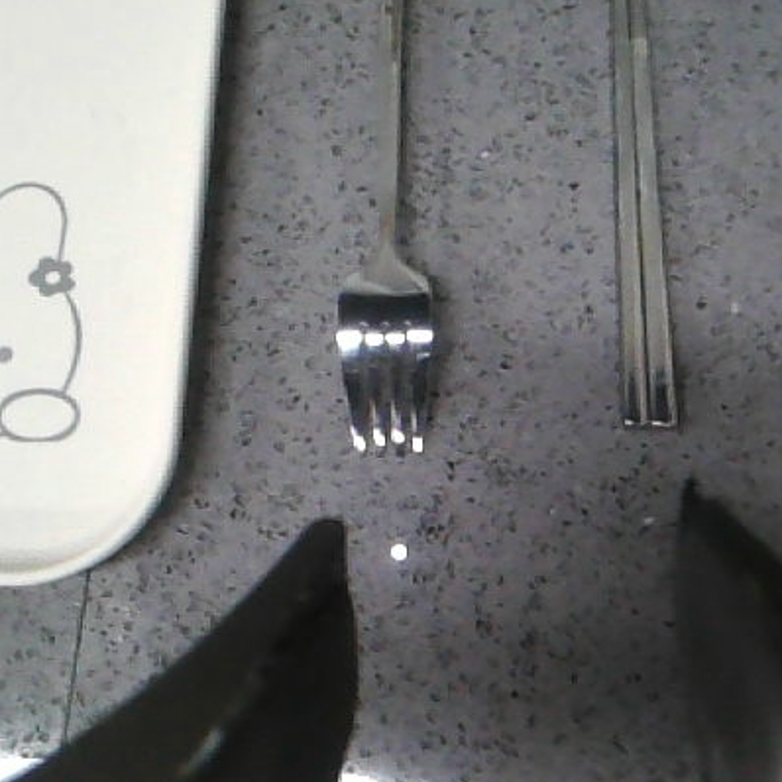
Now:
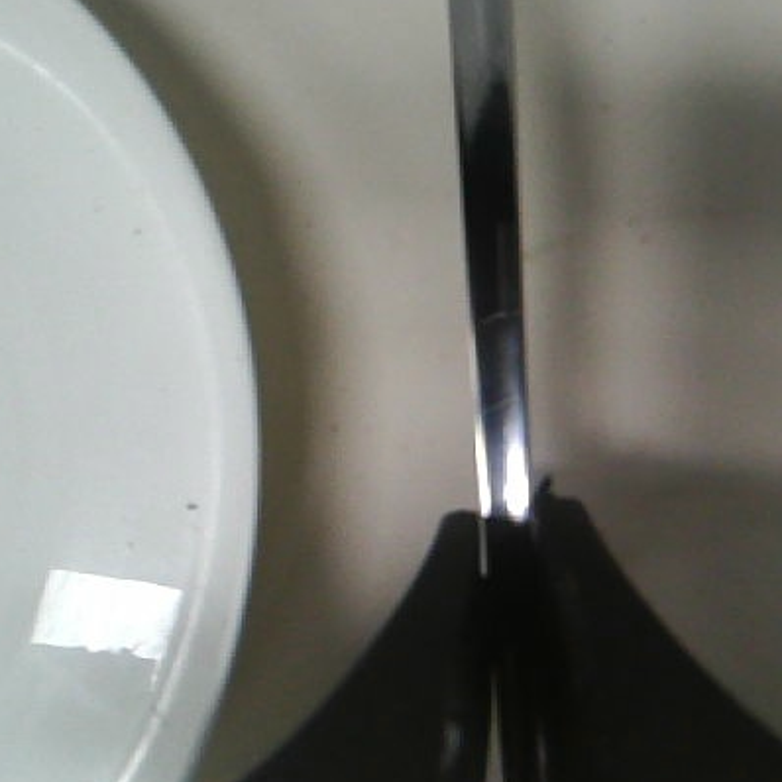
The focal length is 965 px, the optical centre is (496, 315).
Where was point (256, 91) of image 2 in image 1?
out of view
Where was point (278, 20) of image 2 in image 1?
out of view
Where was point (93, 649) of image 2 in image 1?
out of view
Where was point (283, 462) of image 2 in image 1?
out of view
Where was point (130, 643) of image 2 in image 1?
out of view
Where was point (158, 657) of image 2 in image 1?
out of view
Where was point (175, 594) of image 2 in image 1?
out of view
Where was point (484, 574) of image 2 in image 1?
on the gripper
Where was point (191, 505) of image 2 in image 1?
out of view
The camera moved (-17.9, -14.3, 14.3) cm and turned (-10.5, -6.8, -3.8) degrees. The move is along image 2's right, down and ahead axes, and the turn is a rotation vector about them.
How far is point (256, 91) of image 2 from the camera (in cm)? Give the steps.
In image 1: out of view, so can't triangulate
Depth ~ 15.1 cm
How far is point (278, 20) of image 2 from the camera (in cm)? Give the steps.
In image 1: out of view, so can't triangulate
Depth ~ 15.2 cm
